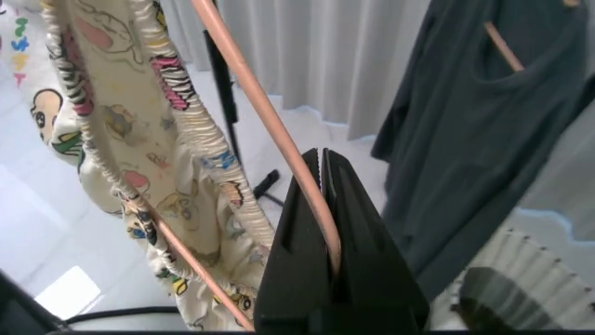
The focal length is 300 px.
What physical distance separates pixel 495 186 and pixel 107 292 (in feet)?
4.032

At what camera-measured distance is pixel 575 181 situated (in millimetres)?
1082

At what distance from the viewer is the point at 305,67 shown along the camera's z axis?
4.992 feet

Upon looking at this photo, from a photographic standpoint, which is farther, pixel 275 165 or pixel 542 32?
pixel 275 165

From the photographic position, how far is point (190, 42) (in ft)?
5.882

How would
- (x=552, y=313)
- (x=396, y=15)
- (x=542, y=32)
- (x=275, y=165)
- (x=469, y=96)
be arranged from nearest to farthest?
(x=542, y=32), (x=469, y=96), (x=552, y=313), (x=396, y=15), (x=275, y=165)

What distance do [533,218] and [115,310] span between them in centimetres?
165.5

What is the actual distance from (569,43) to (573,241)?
128.2cm

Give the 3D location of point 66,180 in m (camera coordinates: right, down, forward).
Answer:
(-1.055, 0.067, 1.373)

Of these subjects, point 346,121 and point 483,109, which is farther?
point 346,121

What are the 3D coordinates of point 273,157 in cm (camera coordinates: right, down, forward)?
(-10.3, -4.3, 146.7)

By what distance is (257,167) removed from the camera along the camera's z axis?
4.691 feet

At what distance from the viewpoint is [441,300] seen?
0.639 metres

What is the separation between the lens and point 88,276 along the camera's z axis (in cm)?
110.2

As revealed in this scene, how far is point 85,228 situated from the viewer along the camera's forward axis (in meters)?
1.224

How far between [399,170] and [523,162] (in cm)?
36.4

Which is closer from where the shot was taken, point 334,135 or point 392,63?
point 392,63

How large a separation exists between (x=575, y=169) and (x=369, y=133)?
0.788m

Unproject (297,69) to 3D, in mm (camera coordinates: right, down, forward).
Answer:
(15, -492, 1525)

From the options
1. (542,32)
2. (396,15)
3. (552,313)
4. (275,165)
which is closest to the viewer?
(542,32)

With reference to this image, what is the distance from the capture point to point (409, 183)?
0.664 meters

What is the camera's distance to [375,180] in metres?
1.361

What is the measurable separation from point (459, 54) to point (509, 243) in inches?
21.68
